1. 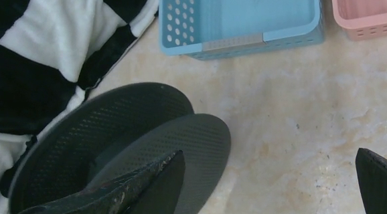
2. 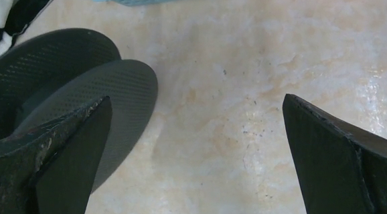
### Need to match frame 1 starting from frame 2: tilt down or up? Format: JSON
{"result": "up"}

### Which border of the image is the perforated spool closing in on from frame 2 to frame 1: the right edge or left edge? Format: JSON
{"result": "right edge"}

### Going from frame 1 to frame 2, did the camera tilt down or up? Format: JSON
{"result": "down"}

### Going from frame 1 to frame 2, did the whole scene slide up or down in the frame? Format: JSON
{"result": "up"}

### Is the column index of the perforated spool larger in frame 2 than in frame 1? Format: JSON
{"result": "no"}

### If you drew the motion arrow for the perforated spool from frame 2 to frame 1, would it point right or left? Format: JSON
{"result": "right"}

